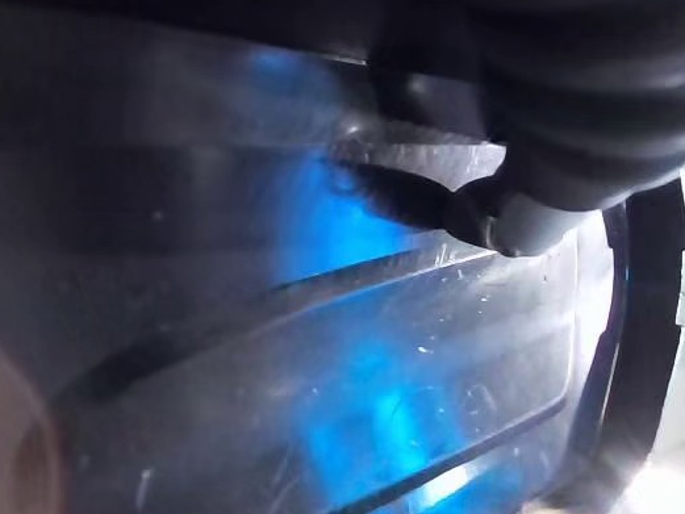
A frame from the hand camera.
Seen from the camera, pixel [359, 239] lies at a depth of 0.104m.
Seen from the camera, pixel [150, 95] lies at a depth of 0.070m.
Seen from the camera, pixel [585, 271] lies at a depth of 0.161m.
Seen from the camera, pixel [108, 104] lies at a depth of 0.066m.
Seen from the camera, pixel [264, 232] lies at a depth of 0.096m.
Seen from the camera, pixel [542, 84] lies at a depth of 0.056m.
